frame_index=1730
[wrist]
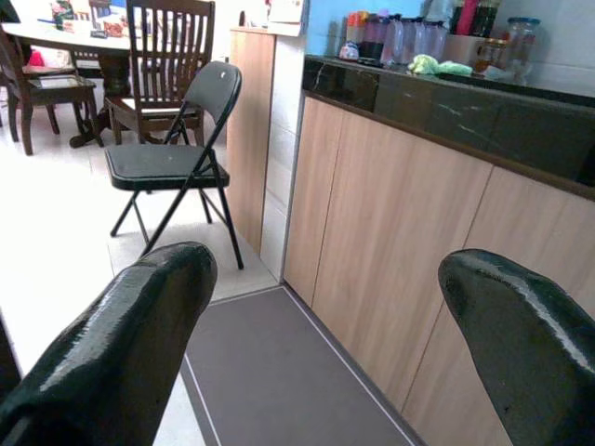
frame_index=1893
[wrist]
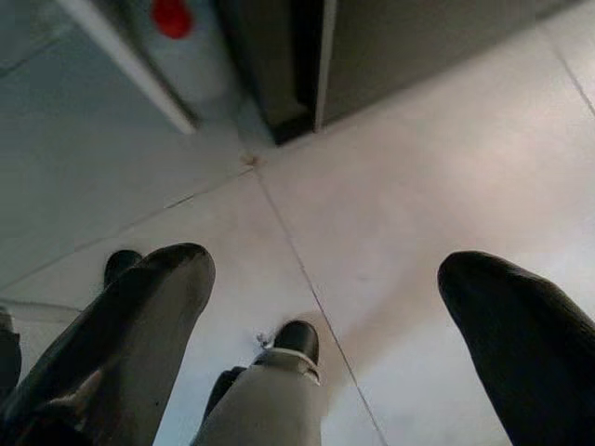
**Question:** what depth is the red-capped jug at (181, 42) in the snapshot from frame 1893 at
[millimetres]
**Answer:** I'd say 435 mm.

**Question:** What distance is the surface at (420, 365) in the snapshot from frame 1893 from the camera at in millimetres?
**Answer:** Approximately 590 mm.

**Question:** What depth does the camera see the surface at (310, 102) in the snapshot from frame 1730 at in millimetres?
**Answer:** Depth: 1116 mm.

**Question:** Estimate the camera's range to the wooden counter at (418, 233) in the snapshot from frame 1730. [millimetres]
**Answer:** Roughly 847 mm from the viewpoint.

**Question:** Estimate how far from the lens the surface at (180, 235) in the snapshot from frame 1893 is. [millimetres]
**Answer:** That's 623 mm.

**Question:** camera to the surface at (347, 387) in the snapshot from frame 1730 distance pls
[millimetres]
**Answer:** 1072 mm from the camera.

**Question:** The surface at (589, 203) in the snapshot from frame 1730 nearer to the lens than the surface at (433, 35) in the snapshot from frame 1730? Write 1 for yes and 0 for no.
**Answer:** 1

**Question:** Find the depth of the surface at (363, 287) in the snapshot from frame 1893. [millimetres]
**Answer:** Its depth is about 606 mm.

